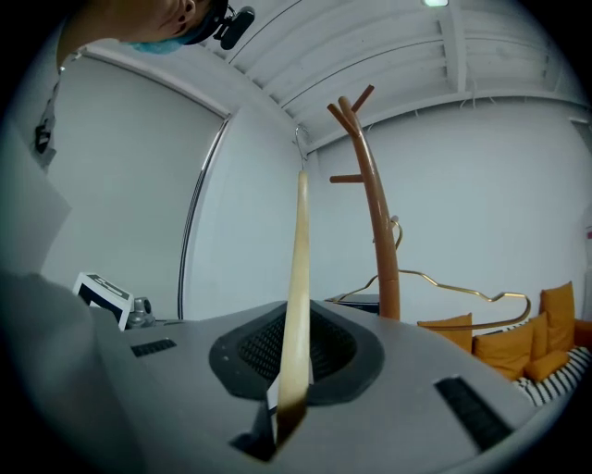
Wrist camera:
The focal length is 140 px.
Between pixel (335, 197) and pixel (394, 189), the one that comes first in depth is pixel (394, 189).
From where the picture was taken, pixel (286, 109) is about 129cm away.
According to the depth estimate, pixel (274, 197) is 112cm from the camera.
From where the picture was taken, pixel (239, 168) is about 88cm away.
